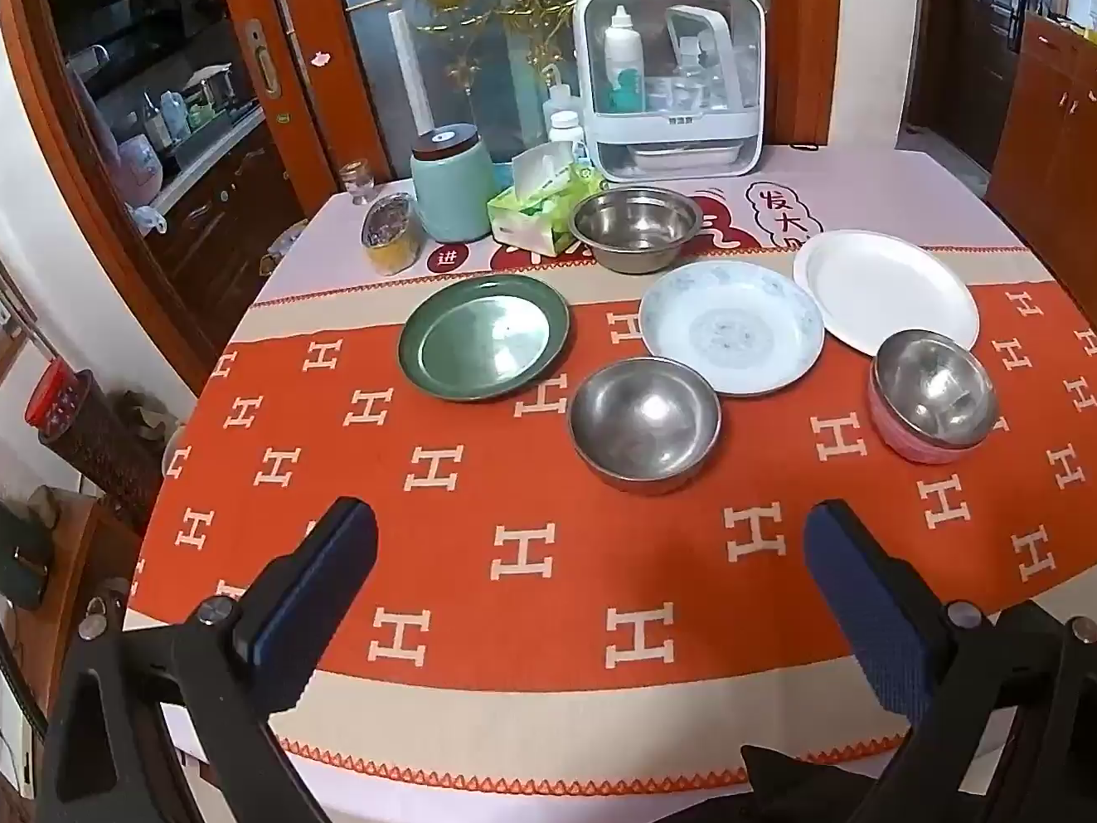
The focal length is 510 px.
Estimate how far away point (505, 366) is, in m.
0.490
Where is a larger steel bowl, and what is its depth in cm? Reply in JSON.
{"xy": [636, 230], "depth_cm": 60.2}
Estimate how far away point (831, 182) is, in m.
0.691
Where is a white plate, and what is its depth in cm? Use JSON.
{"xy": [887, 288], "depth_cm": 51.7}
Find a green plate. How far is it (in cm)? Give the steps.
Location: (485, 338)
Endpoints: (398, 359), (570, 316)
Size in the image = sqrt((570 - 398)^2 + (359 - 316)^2) = 177 px
True size ≈ 18.0 cm
Depth = focal length * true size / size in the image = 510 * 18.0 / 177 = 51.9 cm
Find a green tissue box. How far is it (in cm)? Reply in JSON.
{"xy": [543, 203], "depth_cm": 58.6}
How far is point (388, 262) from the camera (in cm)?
61.3
